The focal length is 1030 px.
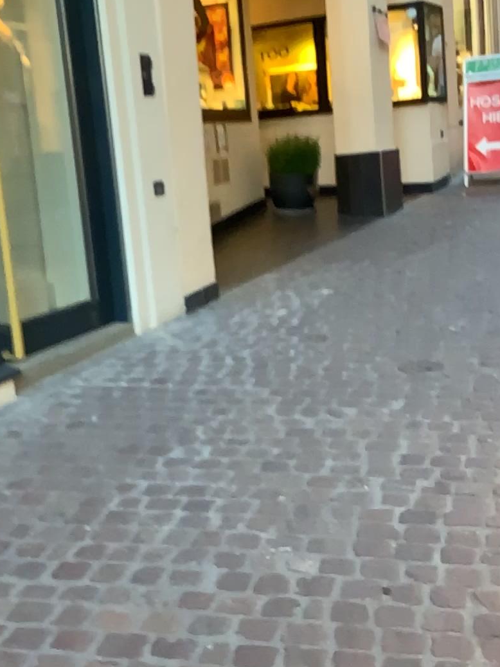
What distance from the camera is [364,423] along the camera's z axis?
143 inches

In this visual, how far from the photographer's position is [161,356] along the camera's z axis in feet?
15.1

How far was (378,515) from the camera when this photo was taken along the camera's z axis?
291 cm

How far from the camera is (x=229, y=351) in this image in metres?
4.57

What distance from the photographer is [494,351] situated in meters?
4.36

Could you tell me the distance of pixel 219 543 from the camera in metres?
2.80

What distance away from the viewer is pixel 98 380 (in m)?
4.33

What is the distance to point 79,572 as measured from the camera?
270 cm

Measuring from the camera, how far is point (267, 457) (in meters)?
3.38
